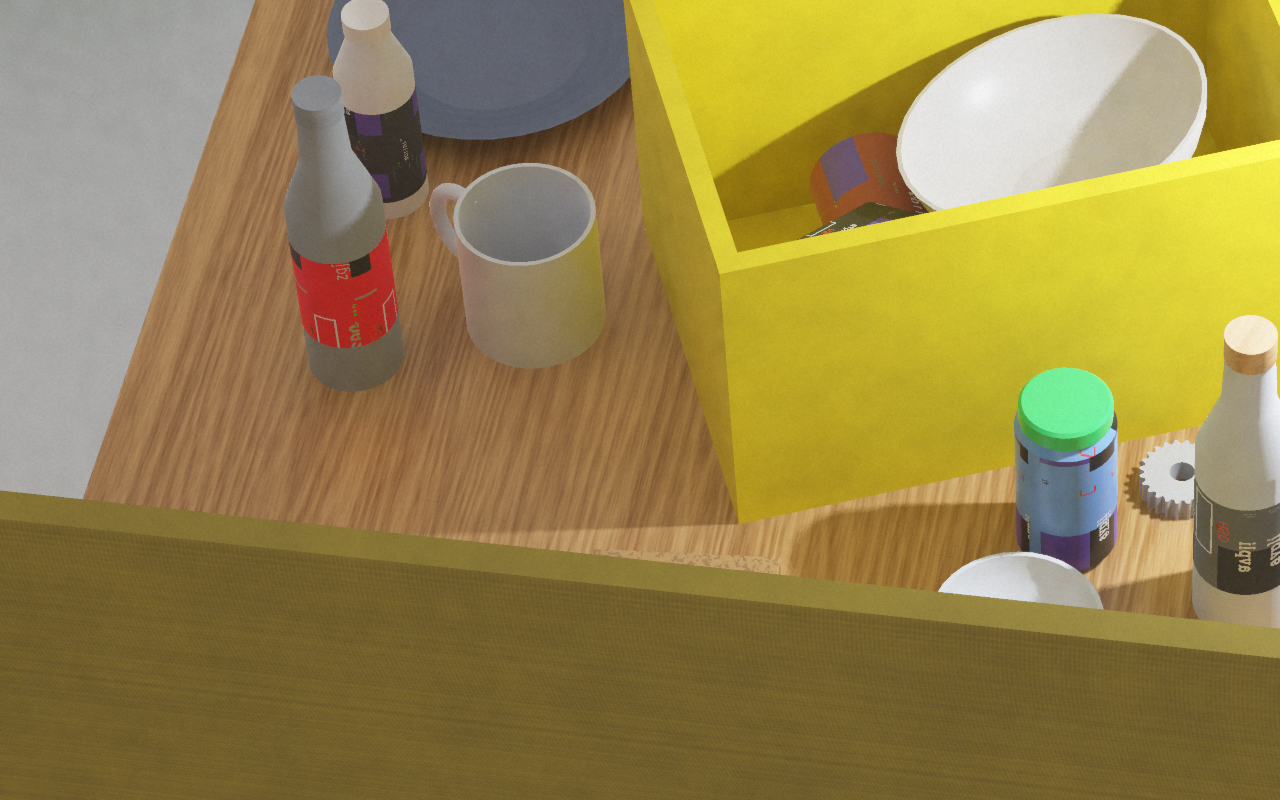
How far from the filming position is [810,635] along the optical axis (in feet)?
9.406

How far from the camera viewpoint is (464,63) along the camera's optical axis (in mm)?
3529

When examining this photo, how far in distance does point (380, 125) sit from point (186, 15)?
1453 mm

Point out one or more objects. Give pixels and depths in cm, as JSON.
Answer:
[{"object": "jar", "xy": [1066, 467], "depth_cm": 313.4}, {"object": "bottle", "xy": [1240, 485], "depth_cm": 306.8}]

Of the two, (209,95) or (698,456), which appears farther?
(209,95)

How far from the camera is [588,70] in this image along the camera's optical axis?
11.523 feet

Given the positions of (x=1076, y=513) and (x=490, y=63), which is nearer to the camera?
(x=1076, y=513)

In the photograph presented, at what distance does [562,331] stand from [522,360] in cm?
3.4

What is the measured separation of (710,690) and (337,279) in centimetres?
47.5

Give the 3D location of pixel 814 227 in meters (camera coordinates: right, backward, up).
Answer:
(0.110, -3.411, 0.109)

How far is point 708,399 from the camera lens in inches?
128.91

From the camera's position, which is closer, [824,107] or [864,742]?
[864,742]

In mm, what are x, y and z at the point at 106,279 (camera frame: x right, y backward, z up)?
(-454, -4591, 103)

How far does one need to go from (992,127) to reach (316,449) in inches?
18.19

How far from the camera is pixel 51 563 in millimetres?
2948

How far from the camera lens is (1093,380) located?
3145 millimetres

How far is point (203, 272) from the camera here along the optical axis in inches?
134.76

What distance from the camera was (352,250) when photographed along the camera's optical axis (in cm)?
325.5
